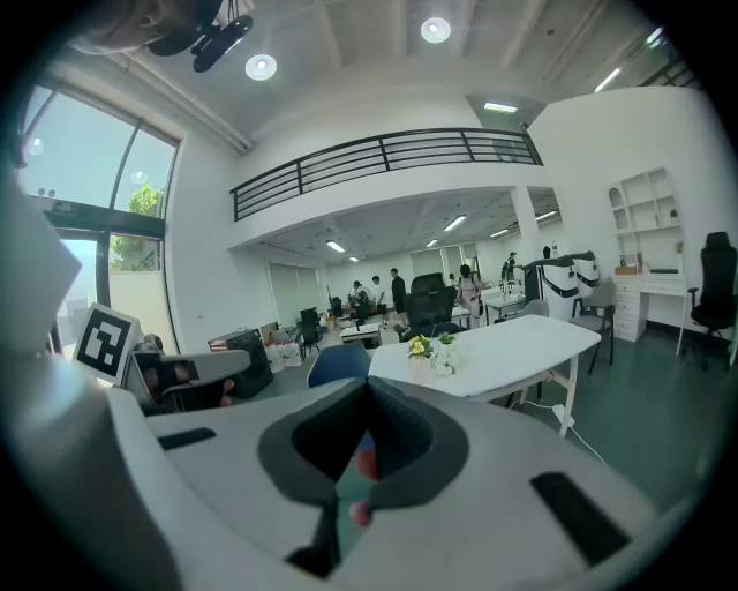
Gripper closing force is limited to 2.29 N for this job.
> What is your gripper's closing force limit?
2.29 N
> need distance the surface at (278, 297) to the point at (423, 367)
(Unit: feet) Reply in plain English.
The direct distance between the surface at (278, 297) and the point at (423, 367) works out to 14.2 feet.
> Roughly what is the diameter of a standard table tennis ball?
40 mm
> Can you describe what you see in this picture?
A fisheye view past a gripper shows a bright, high-ceilinged office with a balcony, white tables, chairs and several people in the background.
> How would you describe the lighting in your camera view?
Bright, with daylight and ceiling lights
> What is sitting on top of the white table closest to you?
Yellow and white flowers
